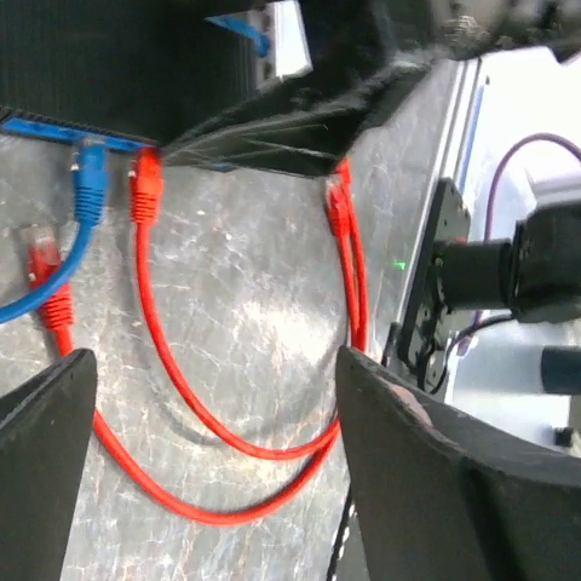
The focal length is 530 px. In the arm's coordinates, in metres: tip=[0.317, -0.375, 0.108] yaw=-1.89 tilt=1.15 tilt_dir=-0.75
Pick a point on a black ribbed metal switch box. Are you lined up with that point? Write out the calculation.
Black ribbed metal switch box: pixel (120, 69)
Going straight down, the gripper lands at: (53, 353)
Offset right in the image ≈ 0.010 m
Offset up in the image ≈ 0.116 m
Image right, in the arm's axes = (cos(yaw), sin(yaw)) = (cos(-1.89), sin(-1.89)) = (-0.314, -0.949)
Image up, in the arm's axes = (-sin(yaw), cos(yaw)) = (0.949, -0.314)
Move = offset right · image right + offset up · image up = 0.010 · (-0.314, -0.949) + 0.116 · (0.949, -0.314) = (0.107, -0.046) m
New position = tip + move = (0.317, -0.375) + (0.107, -0.046) = (0.424, -0.421) m
Length of the move = √(0.107² + (-0.046)²) = 0.116 m
Lined up (within 0.02 m)? 0.116 ≥ 0.02, so no
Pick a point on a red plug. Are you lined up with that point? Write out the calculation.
Red plug: pixel (145, 176)
Going straight down, the gripper lands at: (53, 353)
Offset right in the image ≈ 0.032 m
Offset up in the image ≈ 0.079 m
Image right, in the arm's axes = (cos(yaw), sin(yaw)) = (cos(-1.89), sin(-1.89)) = (-0.314, -0.949)
Image up, in the arm's axes = (-sin(yaw), cos(yaw)) = (0.949, -0.314)
Move = offset right · image right + offset up · image up = 0.032 · (-0.314, -0.949) + 0.079 · (0.949, -0.314) = (0.065, -0.055) m
New position = tip + move = (0.317, -0.375) + (0.065, -0.055) = (0.382, -0.430) m
Length of the move = √(0.065² + (-0.055)²) = 0.085 m
Lined up (within 0.02 m)? 0.085 ≥ 0.02, so no
